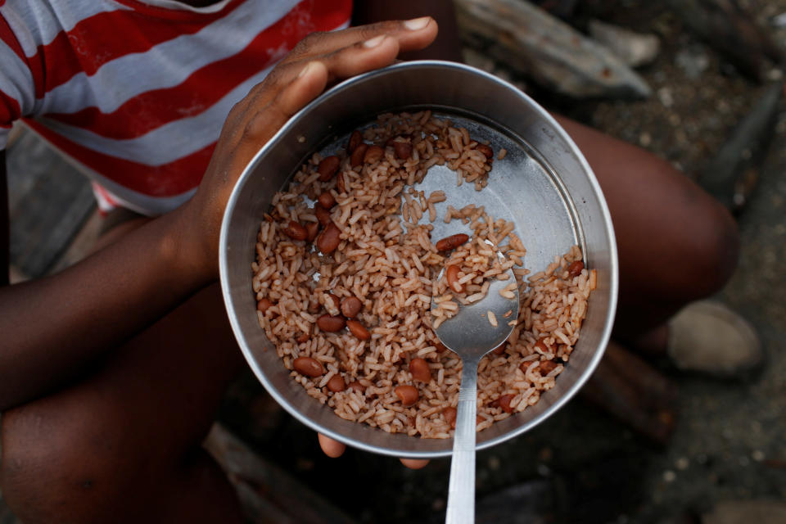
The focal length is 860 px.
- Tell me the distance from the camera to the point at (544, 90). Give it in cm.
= 70.0
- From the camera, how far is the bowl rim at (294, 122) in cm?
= 36.5
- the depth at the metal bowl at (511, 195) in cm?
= 42.5
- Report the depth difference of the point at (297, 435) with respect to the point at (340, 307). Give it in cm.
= 22.6
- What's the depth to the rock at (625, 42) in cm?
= 71.3
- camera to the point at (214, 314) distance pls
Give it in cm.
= 47.7
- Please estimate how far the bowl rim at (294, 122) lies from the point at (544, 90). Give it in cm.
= 38.3
